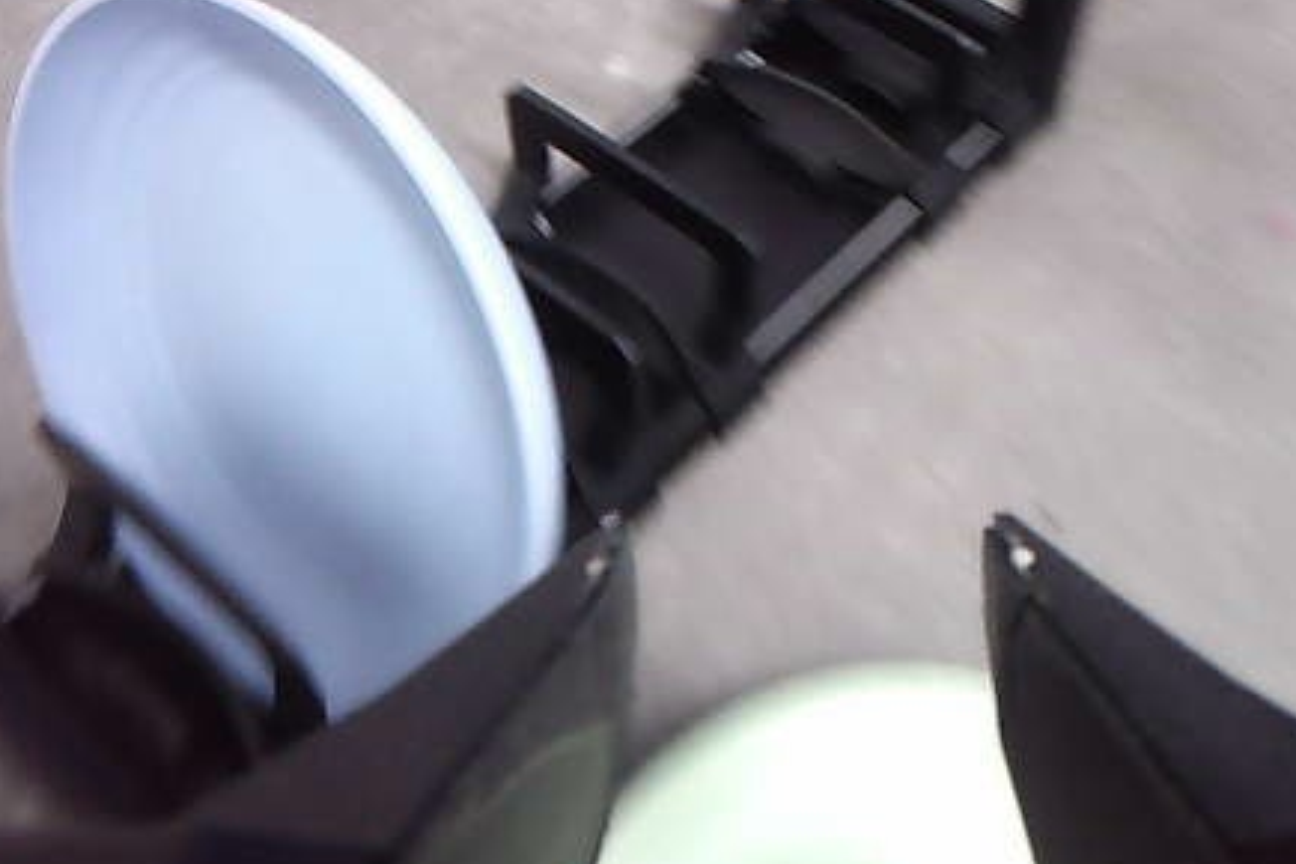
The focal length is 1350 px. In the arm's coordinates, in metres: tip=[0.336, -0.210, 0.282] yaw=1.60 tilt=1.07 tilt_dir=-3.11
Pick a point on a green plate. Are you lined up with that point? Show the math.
Green plate: at (820, 847)
Going straight down, the gripper lands: below the image
Gap right in the image ~ 0.000 m
Gap up in the image ~ 0.058 m
Image right, in the arm's axes = (cos(yaw), sin(yaw)) = (cos(1.60), sin(1.60)) = (-0.029, 1.000)
Image up, in the arm's axes = (-sin(yaw), cos(yaw)) = (-1.000, -0.029)
Move = gap right * image right + gap up * image up = 0.000 * (-0.029, 1.000) + 0.058 * (-1.000, -0.029) = (-0.058, -0.002) m
Target = tip + move = (0.336, -0.210) + (-0.058, -0.002) = (0.278, -0.212) m
Distance to move = sqrt((-0.058)**2 + (-0.002)**2) = 0.058 m
Lined up (within 0.02 m)? 0.058 >= 0.02, so no
